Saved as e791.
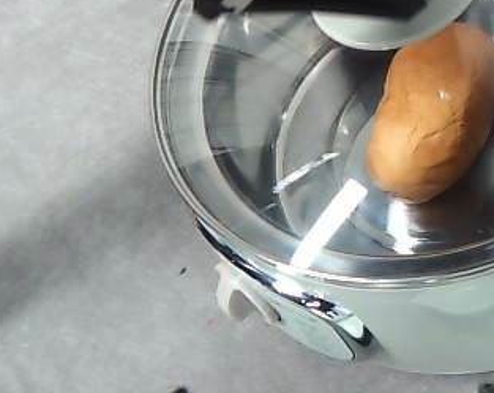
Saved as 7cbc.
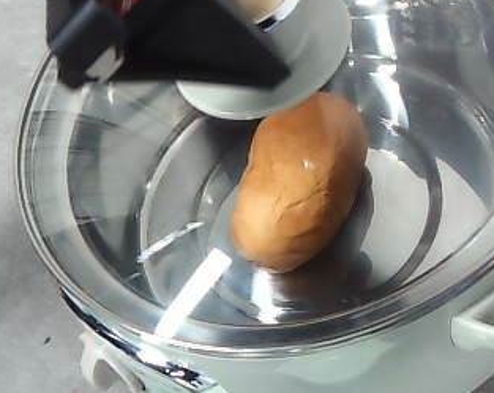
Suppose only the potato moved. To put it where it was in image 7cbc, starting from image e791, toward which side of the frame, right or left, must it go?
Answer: left
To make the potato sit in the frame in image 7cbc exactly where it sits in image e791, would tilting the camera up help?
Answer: no
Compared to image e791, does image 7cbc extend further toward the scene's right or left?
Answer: right
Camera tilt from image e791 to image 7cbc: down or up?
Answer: up
